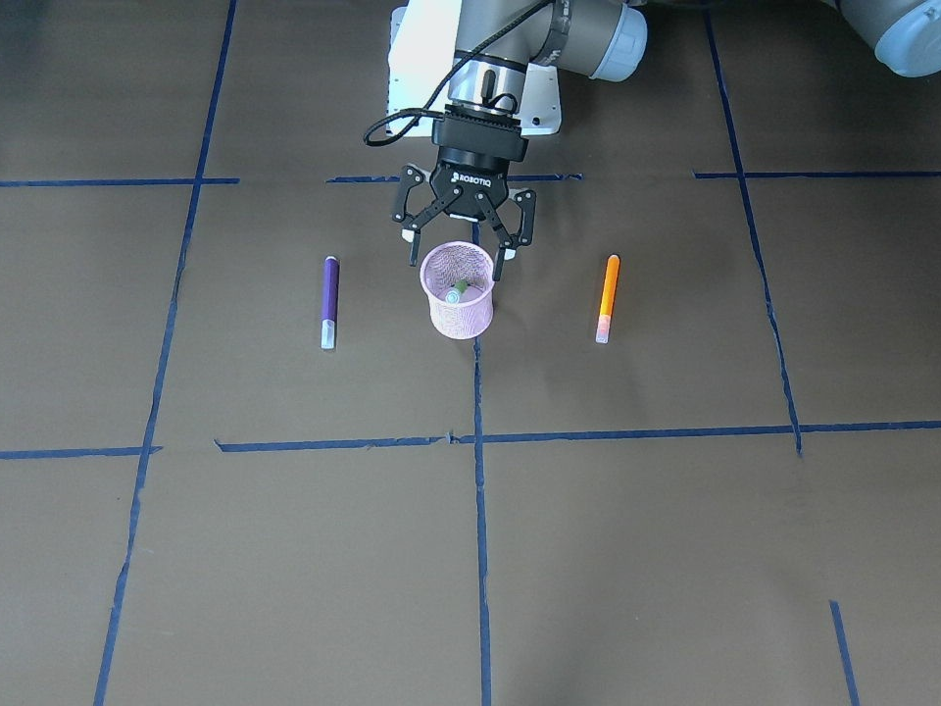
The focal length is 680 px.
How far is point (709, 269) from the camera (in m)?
0.957
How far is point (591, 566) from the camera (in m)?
0.779
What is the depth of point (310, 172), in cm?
99.2
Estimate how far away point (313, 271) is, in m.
0.919
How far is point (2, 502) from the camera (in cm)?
78.0
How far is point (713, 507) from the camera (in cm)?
81.4
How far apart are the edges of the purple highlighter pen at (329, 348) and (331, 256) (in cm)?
13.3
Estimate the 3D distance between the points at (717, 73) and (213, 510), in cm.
98.9
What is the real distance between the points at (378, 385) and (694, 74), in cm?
72.4
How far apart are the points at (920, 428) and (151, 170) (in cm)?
111.4
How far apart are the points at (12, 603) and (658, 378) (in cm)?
78.6
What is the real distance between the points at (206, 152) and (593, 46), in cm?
62.3
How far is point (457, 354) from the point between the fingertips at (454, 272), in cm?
16.4
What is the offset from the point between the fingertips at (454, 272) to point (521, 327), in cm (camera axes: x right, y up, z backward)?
7.4, -5.5, -15.0
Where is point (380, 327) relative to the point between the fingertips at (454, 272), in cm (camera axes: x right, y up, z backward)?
-11.2, -5.5, -14.4
